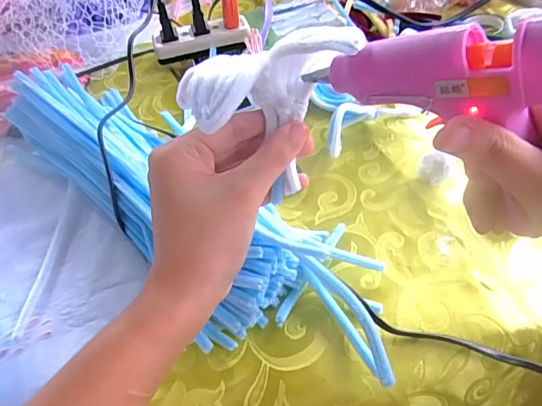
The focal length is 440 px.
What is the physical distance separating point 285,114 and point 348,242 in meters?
0.119

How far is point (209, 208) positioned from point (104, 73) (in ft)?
1.101

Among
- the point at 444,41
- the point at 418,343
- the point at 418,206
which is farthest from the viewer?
the point at 418,206

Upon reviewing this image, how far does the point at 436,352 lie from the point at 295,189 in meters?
0.127

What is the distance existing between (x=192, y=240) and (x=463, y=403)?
0.636 ft

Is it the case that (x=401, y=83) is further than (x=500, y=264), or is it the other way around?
(x=500, y=264)

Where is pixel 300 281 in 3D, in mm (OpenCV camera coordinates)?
(20, 53, 300)

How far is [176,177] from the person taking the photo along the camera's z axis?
0.762ft

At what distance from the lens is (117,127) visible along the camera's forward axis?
1.219 ft

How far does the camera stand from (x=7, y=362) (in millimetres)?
281

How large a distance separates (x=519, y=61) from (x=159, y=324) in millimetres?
189

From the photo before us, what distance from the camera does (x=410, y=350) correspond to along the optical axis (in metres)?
0.261

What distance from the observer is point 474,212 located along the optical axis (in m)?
0.226

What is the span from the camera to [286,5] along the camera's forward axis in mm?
557

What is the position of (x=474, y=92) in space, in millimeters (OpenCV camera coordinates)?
(82, -45, 180)

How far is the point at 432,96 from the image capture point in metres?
0.190

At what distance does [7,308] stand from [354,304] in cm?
23.9

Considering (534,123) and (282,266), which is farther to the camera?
(282,266)

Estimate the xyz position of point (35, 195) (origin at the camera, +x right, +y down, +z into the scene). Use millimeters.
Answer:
(-204, -7, 383)

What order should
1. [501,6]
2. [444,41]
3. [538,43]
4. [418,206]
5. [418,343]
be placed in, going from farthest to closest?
[501,6]
[418,206]
[418,343]
[444,41]
[538,43]

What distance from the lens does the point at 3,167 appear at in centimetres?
40.8

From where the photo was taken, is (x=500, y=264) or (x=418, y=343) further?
(x=500, y=264)

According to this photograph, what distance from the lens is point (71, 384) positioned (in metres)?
0.208
